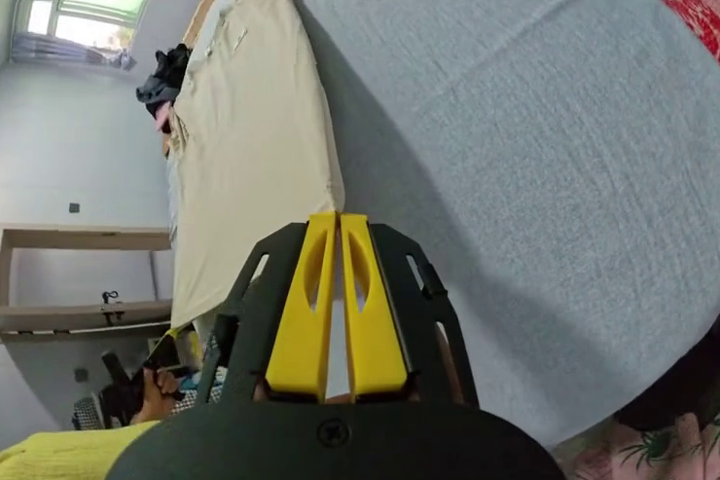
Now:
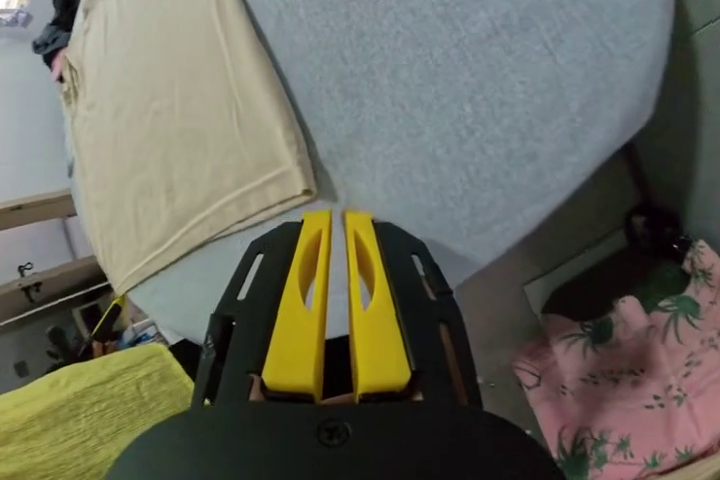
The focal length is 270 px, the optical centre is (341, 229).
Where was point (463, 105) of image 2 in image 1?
[555, 340]
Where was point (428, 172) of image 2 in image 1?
[514, 386]
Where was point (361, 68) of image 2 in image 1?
[475, 289]
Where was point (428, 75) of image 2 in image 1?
[532, 309]
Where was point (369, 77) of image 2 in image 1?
[481, 299]
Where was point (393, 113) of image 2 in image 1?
[496, 335]
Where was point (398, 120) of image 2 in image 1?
[499, 342]
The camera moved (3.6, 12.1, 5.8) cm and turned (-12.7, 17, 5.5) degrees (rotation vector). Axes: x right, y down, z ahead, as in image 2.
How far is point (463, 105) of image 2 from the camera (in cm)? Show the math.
In image 1: (555, 340)
Lens distortion: too large to triangulate
Estimated depth ≈ 17.1 cm
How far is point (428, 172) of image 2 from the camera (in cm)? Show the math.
In image 1: (514, 386)
Lens distortion: too large to triangulate
Estimated depth ≈ 19.4 cm
